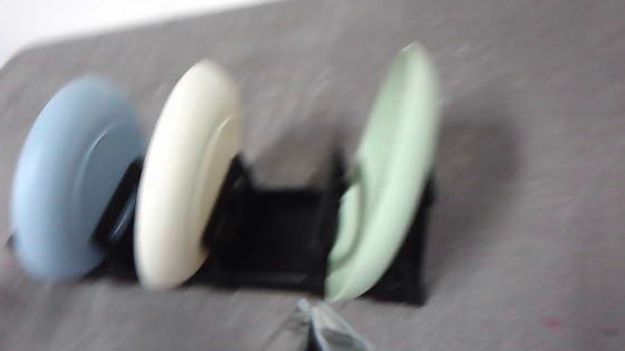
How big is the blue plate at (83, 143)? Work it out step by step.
Actual size ≈ 19.2 cm
Edges: (36, 277), (108, 82)
Size in the image = √((108 − 36)² + (277 − 82)²) = 208 px
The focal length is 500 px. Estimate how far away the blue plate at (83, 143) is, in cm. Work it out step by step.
Depth = focal length × actual size / size in the image = 500 × 19.2 / 208 = 46.2 cm
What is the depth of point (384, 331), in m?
0.402
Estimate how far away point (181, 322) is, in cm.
46.7
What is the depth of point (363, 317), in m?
0.416
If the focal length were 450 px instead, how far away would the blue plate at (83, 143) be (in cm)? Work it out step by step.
Depth = focal length × actual size / size in the image = 450 × 19.2 / 208 = 41.5 cm
